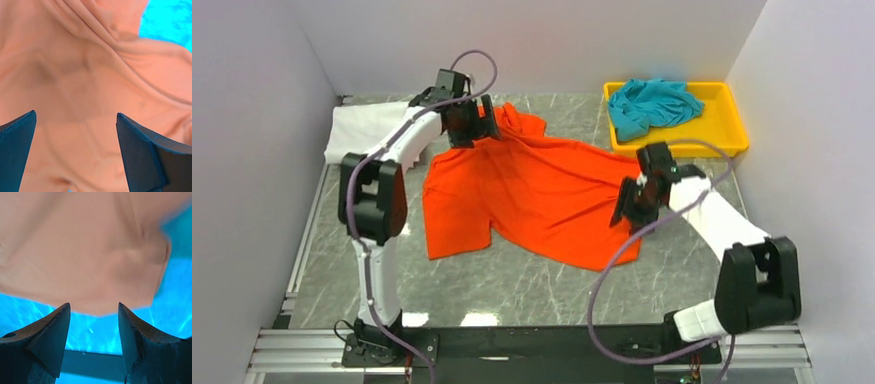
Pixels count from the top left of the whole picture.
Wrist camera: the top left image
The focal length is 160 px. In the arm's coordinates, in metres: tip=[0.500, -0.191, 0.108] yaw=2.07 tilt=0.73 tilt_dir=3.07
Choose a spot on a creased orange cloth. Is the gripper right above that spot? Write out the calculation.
Creased orange cloth: at (74, 80)
Spot straight below the gripper: (51, 93)
Gap right in the image ≈ 0.037 m
Gap up in the image ≈ 0.016 m
Image right, in the arm's axes = (cos(yaw), sin(yaw)) = (cos(2.07), sin(2.07)) = (-0.479, 0.878)
Image up, in the arm's axes = (-sin(yaw), cos(yaw)) = (-0.878, -0.479)
Move = gap right · image right + gap up · image up = 0.037 · (-0.479, 0.878) + 0.016 · (-0.878, -0.479) = (-0.032, 0.025) m
Target = tip + move = (0.500, -0.191) + (-0.032, 0.025) = (0.468, -0.166) m
Distance to move = √((-0.032)² + 0.025²) = 0.041 m
Lined up (within 0.02 m)? 0.041 ≥ 0.02, so no
